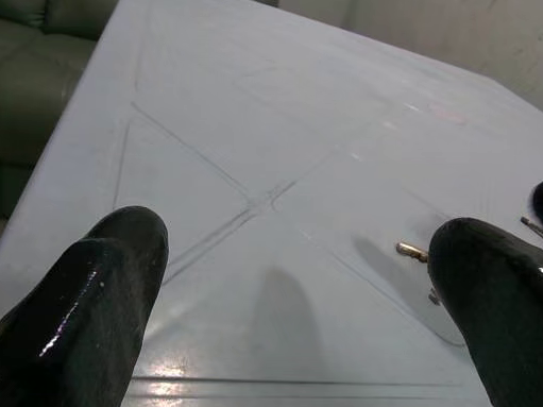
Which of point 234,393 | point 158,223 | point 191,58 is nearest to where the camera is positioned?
point 158,223

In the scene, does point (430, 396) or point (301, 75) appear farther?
point (301, 75)

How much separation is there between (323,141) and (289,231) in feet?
0.408

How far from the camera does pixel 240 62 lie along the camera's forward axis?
415mm

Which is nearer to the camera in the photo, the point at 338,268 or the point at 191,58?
the point at 338,268

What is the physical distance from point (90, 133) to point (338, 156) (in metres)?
0.157

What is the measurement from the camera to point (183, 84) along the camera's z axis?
0.317 meters

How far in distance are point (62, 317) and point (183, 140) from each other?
0.189 metres

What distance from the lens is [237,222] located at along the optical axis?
193mm

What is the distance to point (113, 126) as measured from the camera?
230 mm

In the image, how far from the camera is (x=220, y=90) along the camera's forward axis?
0.332m

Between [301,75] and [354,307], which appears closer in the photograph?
[354,307]

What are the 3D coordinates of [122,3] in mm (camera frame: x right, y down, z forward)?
(-161, -216, 461)

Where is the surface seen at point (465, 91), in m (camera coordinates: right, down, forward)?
(0.308, -0.176, 0.677)

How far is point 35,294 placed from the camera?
0.064 meters

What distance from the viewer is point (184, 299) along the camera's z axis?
14.6 cm

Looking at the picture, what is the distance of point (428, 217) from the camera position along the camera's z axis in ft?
0.852

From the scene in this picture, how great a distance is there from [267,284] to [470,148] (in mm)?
327

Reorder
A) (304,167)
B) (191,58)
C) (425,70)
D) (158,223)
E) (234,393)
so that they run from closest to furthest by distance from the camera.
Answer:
(158,223), (234,393), (304,167), (191,58), (425,70)

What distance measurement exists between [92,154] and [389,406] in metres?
0.162

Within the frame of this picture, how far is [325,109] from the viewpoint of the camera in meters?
0.373

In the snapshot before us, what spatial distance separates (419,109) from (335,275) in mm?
357

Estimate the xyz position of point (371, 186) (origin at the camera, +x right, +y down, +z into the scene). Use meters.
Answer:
(0.063, -0.011, 0.271)
